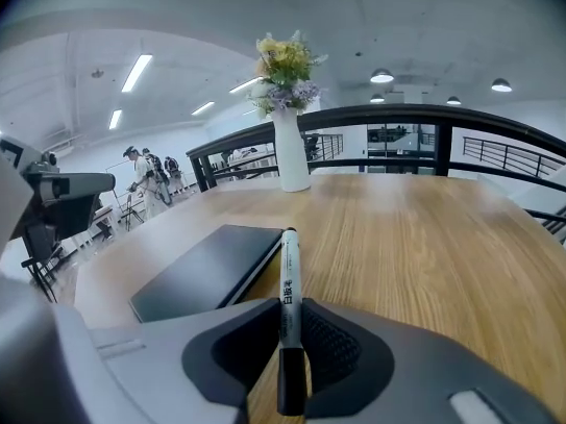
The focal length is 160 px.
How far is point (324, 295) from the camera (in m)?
0.154
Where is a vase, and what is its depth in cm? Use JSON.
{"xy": [289, 145], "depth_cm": 41.9}
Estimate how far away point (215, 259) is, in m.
0.207
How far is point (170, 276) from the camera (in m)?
0.184
